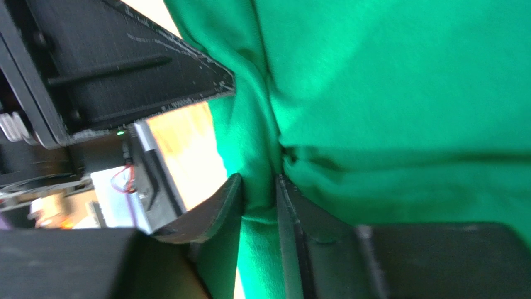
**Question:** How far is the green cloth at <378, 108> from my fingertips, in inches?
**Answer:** 2.9

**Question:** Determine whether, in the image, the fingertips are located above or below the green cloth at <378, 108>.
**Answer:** below

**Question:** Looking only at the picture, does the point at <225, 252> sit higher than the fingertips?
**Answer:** no

